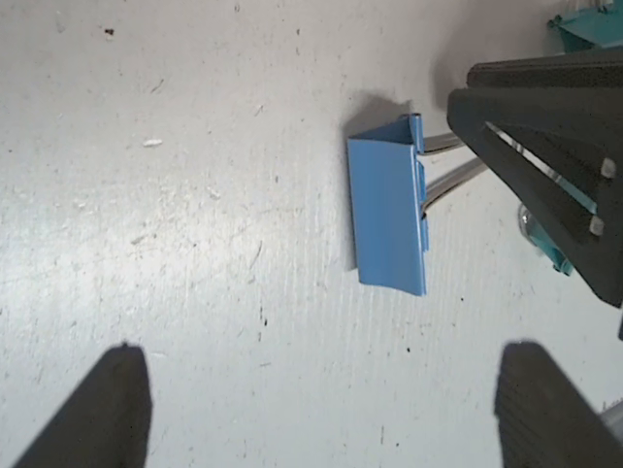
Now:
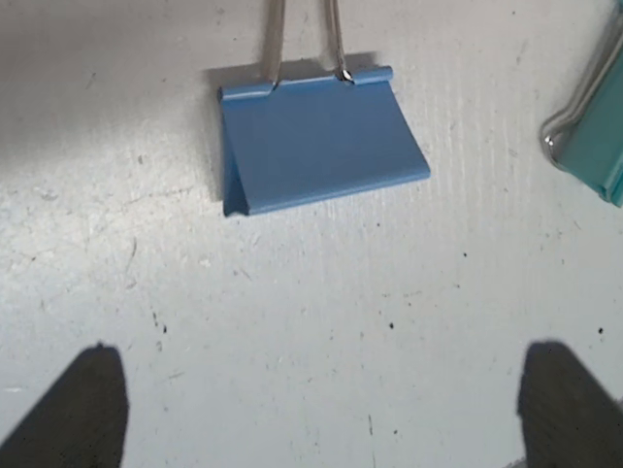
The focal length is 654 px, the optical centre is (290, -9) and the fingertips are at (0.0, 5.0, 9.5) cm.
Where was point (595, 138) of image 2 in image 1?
[555, 219]
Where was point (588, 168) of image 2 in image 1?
[550, 242]
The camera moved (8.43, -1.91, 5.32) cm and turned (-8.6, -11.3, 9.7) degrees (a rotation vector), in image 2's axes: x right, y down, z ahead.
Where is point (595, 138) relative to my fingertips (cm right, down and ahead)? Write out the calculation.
Same point in image 1: (555, 219)
Lens distortion: small
Without the rotation = (555, 219) rotated by (8.6, 11.3, -9.7) degrees = (737, 71)
Disparity in x = 737 - 595 = 142 px
Pixels from centre = 737 - 290 = 447 px
Depth = (focal length * move right - pixels from centre * move ahead) / disparity = (654 * 8.43 - 447 * 5.32) / 142 = (5513.22 - 2378.04) / 142 = 3135.18 / 142 = 22.1 cm
Right of the camera ≈ 10.2 cm
Down from the camera ≈ 4.5 cm
From the fingertips = (right, down, depth) - fingertips = (10.2, 4.5, 22.1) - (0.0, 5.0, 9.5) = (10.2, -0.5, 12.6) cm
Would the fingertips close on that exact spot? no
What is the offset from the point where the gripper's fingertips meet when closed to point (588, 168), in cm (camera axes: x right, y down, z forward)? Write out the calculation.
Same point in image 1: (550, 242)
Lens distortion: small
Without the rotation = (550, 242) rotated by (8.6, 11.3, -9.7) degrees = (733, 95)
Disparity in x = 733 - 588 = 145 px
Pixels from centre = 733 - 290 = 443 px
Depth = (focal length * move right - pixels from centre * move ahead) / disparity = (654 * 8.43 - 443 * 5.32) / 145 = (5513.22 - 2356.76) / 145 = 3156.46 / 145 = 21.8 cm
Right of the camera ≈ 9.8 cm
Down from the camera ≈ 5.4 cm
From the fingertips = (right, down, depth) - fingertips = (9.8, 5.4, 21.8) - (0.0, 5.0, 9.5) = (9.8, 0.4, 12.3) cm
Would the fingertips close on that exact spot? no
